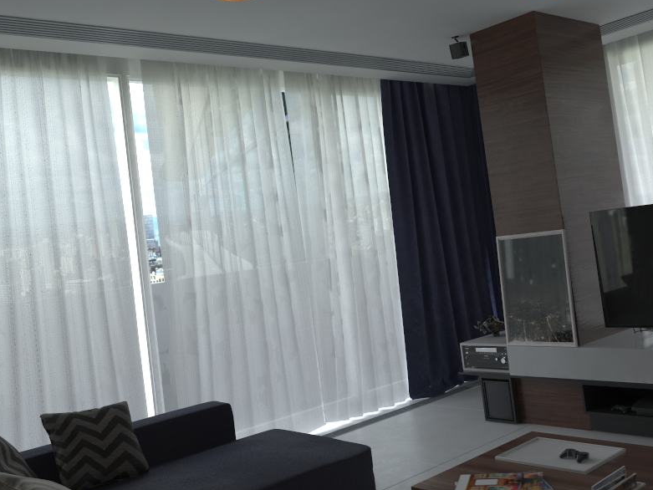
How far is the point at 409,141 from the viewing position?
605cm

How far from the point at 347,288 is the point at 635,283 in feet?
6.76

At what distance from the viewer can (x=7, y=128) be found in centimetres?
410

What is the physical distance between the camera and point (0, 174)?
3992 mm

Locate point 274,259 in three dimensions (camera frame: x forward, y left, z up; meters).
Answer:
(5.12, 0.36, -0.10)

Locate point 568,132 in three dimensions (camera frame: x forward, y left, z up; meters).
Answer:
(4.55, -1.51, 0.70)

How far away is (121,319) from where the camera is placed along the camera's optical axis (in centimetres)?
441

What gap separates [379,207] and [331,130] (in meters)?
0.72

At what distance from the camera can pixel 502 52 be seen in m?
4.61

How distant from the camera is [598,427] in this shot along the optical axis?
4.38 metres

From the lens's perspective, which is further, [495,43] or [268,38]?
[495,43]

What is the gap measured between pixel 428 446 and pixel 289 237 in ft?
5.48

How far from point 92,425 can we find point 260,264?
182 cm

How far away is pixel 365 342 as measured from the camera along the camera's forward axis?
559 centimetres

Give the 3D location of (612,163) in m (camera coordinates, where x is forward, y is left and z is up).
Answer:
(4.87, -1.91, 0.54)

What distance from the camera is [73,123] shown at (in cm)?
431

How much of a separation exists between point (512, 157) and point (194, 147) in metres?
2.04

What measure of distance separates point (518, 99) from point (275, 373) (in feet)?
7.90

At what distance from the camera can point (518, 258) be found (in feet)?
15.3

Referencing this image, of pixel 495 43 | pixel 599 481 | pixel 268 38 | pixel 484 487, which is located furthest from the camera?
pixel 495 43

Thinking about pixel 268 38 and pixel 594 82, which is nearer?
pixel 268 38

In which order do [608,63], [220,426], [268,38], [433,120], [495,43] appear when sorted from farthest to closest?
[433,120] > [608,63] > [495,43] > [268,38] > [220,426]

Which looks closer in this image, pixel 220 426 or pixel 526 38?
pixel 220 426
